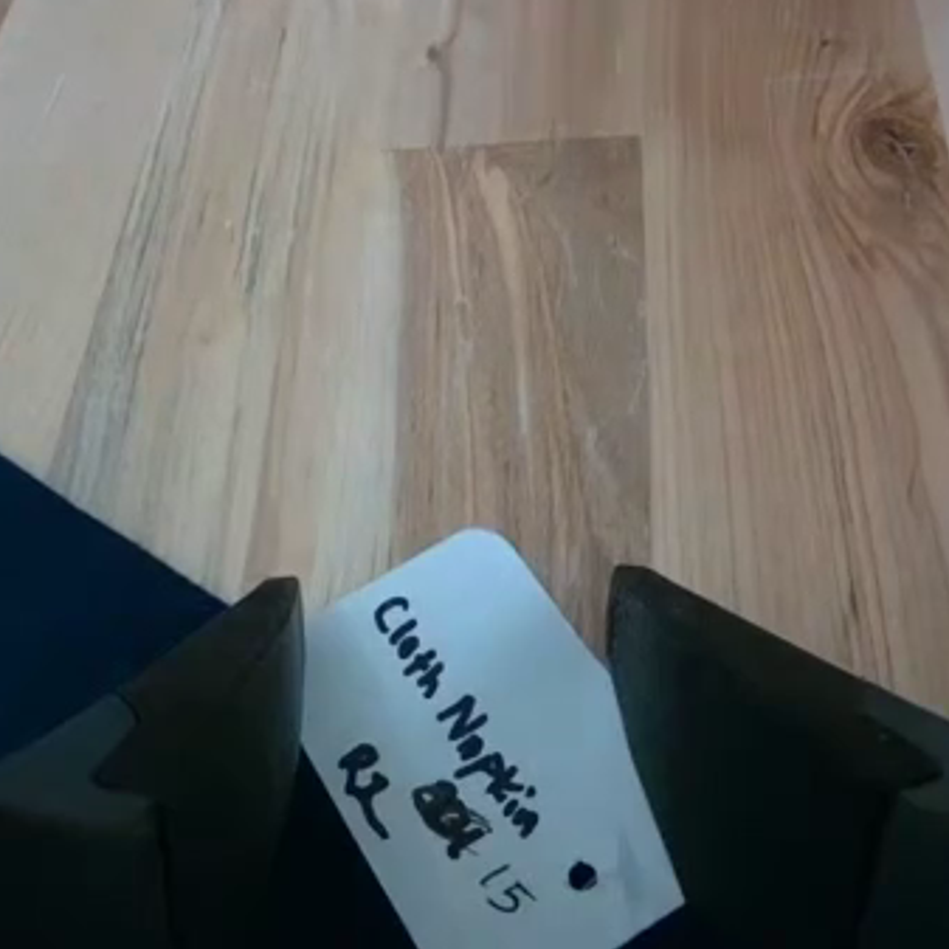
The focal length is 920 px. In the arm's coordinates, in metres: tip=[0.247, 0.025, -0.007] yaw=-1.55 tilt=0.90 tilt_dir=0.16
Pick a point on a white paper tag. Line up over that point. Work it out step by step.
White paper tag: at (497, 742)
Where the gripper would land: (454, 621)
Error right in the image ≈ 0.004 m
Error up in the image ≈ -0.015 m
Image right, in the arm's axes = (cos(yaw), sin(yaw)) = (cos(-1.55), sin(-1.55)) = (0.021, -1.000)
Image up, in the arm's axes = (-sin(yaw), cos(yaw)) = (1.000, 0.021)
Move = error right · image right + error up · image up = 0.004 · (0.021, -1.000) + (-0.015) · (1.000, 0.021) = (-0.015, -0.004) m
New position = tip + move = (0.247, 0.025) + (-0.015, -0.004) = (0.232, 0.021) m
Distance to move = √((-0.015)² + (-0.004)²) = 0.016 m
Lined up before the move (within 0.02 m)? 0.016 < 0.02, so yes
